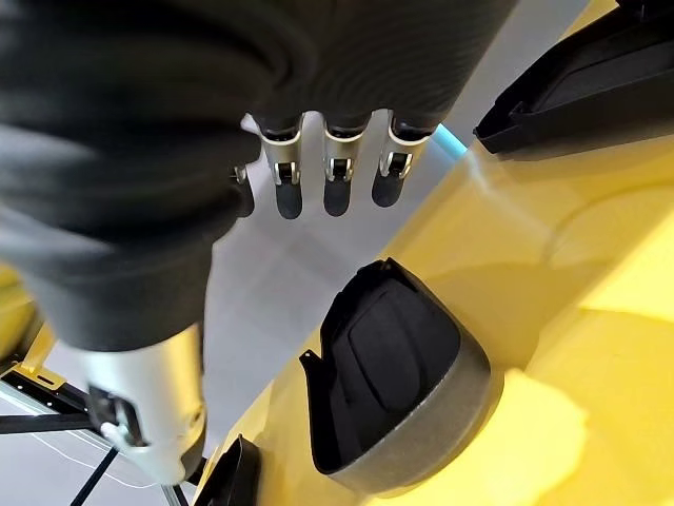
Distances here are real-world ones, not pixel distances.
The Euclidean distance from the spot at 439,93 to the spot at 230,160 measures 60 millimeters.
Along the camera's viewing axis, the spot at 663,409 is 154 millimeters out.
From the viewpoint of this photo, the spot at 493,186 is 404 millimeters away.
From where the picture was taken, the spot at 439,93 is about 86 millimeters away.
